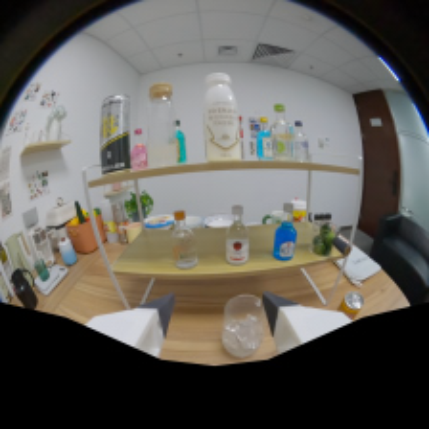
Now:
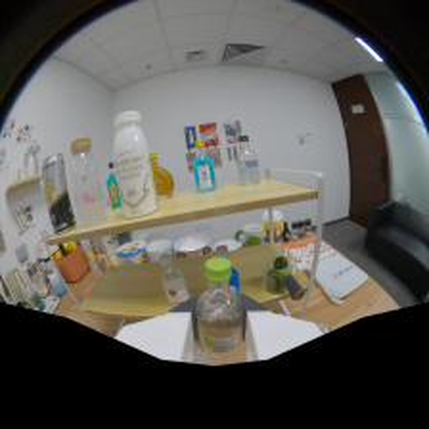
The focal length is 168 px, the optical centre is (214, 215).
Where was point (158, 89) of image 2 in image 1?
[186, 77]
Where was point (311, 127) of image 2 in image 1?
[331, 133]
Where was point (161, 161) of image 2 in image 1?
hidden
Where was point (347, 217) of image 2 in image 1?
[356, 225]
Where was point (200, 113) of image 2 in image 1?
hidden
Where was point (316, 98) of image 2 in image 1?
[338, 106]
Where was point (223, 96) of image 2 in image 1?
[250, 92]
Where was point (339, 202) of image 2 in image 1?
[351, 209]
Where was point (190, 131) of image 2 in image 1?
hidden
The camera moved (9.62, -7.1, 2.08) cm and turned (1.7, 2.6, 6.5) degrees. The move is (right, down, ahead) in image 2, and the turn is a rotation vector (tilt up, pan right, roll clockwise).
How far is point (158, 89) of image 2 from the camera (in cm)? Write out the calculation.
Same point in image 1: (186, 77)
Lens distortion: too large to triangulate
Estimated depth ≈ 158.6 cm
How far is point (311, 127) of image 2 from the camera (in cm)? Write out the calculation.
Same point in image 1: (331, 133)
Lens distortion: too large to triangulate
Estimated depth ≈ 185.4 cm
